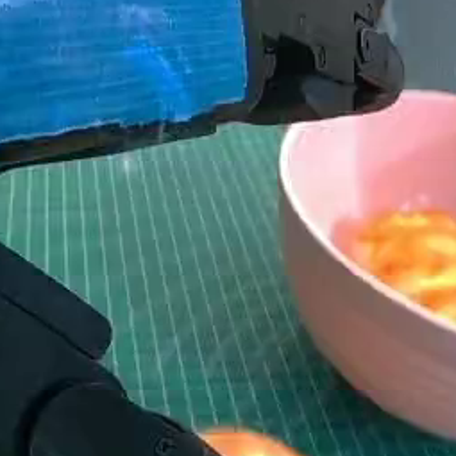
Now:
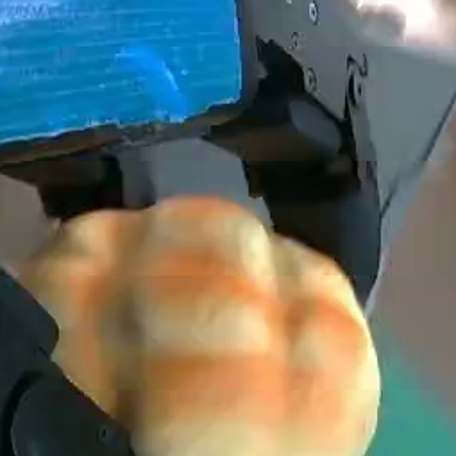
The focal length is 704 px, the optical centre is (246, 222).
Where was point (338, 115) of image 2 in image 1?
on the gripper
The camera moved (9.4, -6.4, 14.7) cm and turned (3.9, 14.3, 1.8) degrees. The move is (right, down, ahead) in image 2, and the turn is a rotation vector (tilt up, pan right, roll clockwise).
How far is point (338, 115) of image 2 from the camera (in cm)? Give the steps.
In image 1: it moves with the camera, so can't triangulate
Estimated depth ~ 13.3 cm
